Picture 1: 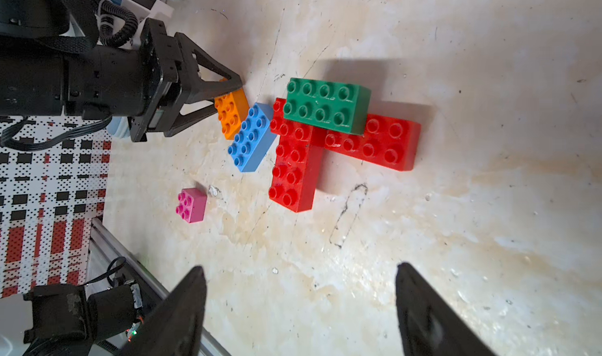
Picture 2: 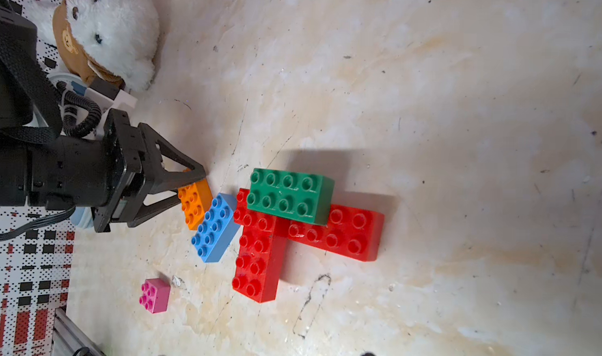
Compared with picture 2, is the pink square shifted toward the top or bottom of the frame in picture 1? top
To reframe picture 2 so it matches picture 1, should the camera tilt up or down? down
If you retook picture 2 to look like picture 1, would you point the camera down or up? down
